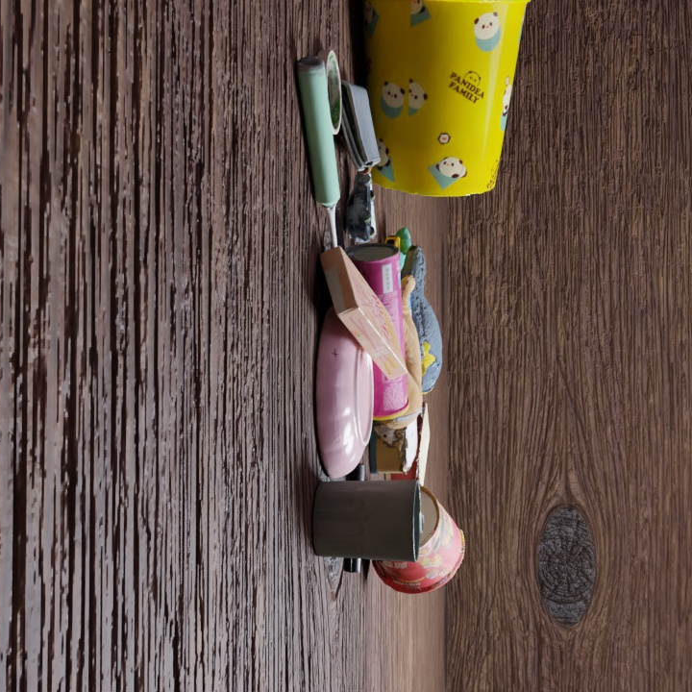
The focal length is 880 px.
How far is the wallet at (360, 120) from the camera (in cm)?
104.6
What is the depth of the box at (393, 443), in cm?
135.1
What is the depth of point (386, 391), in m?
1.051
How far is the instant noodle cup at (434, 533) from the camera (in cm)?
123.2
